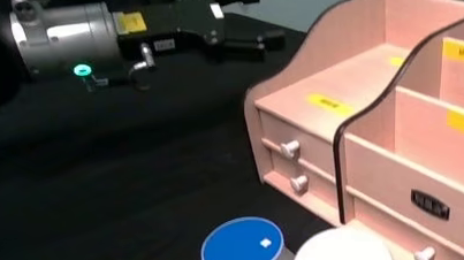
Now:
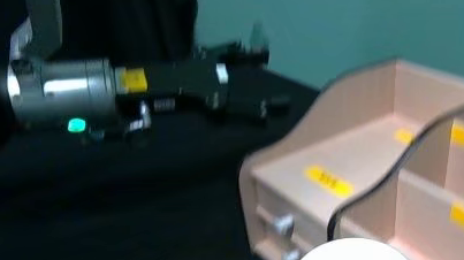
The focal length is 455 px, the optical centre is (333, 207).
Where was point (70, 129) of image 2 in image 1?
[77, 73]
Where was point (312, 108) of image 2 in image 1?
[308, 39]
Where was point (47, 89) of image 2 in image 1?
[51, 34]
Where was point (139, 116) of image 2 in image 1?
[142, 58]
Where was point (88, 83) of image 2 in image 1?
[89, 26]
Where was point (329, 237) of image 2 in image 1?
[335, 153]
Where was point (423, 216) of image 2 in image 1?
[420, 127]
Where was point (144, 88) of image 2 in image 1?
[143, 29]
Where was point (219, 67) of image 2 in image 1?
[213, 5]
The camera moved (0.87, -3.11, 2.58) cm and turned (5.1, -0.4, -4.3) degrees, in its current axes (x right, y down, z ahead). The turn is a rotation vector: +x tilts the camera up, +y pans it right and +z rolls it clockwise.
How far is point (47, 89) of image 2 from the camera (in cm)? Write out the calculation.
Match in image 1: (51, 34)
Lens distortion: small
Without the rotation = (51, 34) rotated by (-5.1, 0.4, 4.3) degrees = (76, 60)
Parallax in x = 76 − 47 = 29 px
Pixels from centre = 76 − 333 = -257 px
Depth = (focal length × move right − pixels from centre × move ahead) ÷ parallax = (455 × 0.87 − (-257) × 2.58) ÷ 29 = (395.85 − (-663.06)) ÷ 29 = 1058.91 ÷ 29 = 36.5 cm
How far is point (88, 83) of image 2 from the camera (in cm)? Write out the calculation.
Match in image 1: (89, 26)
Lens distortion: small
Without the rotation = (89, 26) rotated by (-5.1, 0.4, 4.3) degrees = (113, 55)
Parallax in y = 55 − 83 = -28 px
Pixels from centre = 55 − 207 = -152 px
Depth = (focal length × move down − pixels from centre × move ahead) ÷ parallax = (455 × (-3.11) − (-152) × 2.58) ÷ (-28) = (-1415.05 − (-392.16)) ÷ (-28) = -1022.89 ÷ (-28) = 36.5 cm
